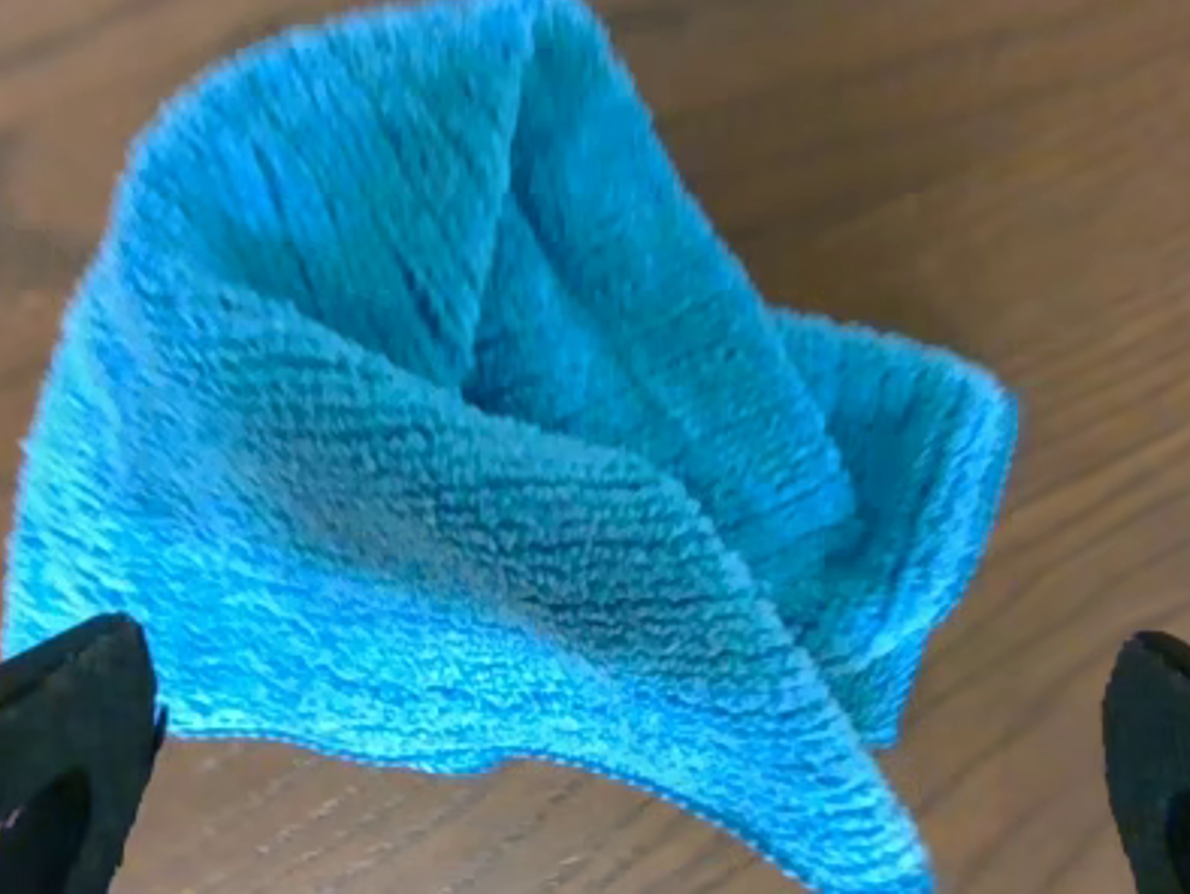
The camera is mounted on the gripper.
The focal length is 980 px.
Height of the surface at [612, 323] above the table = 2.4 centimeters.
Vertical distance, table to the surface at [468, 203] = 5.0 centimeters.
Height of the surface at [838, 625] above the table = 2.8 centimeters.
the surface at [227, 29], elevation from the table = 0.0 centimeters.
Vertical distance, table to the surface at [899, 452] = 2.0 centimeters.
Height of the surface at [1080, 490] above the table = 0.0 centimeters.
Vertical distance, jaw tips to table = 9.4 centimeters.
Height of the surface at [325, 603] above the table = 5.2 centimeters.
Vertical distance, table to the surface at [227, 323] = 6.7 centimeters.
